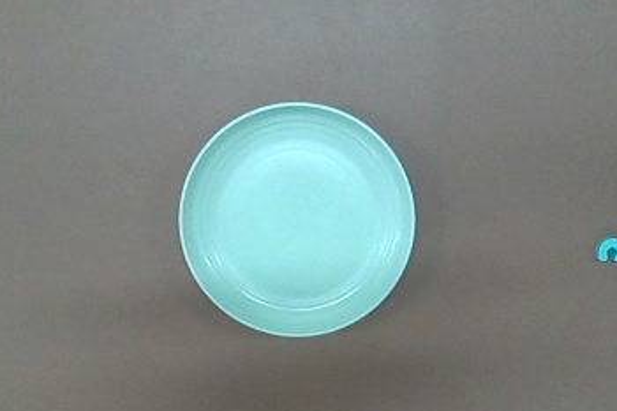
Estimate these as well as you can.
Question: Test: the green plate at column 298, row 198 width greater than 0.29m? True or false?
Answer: false

